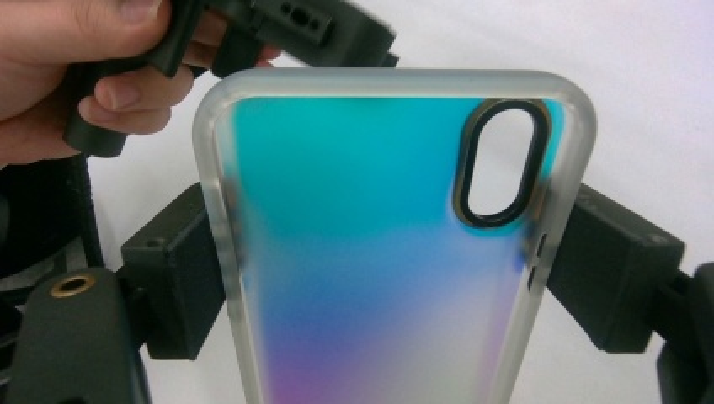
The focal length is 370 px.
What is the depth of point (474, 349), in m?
0.089
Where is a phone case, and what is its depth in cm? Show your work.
Position in the image: (384, 280)
Endpoints: (214, 236), (559, 236)
Apparent size = 559 - 214 = 345 px
True size ≈ 7.3 cm
Distance from the camera = focal length · true size / apparent size = 370 · 7.3 / 345 = 7.8 cm
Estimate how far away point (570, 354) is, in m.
0.176
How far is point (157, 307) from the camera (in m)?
0.068
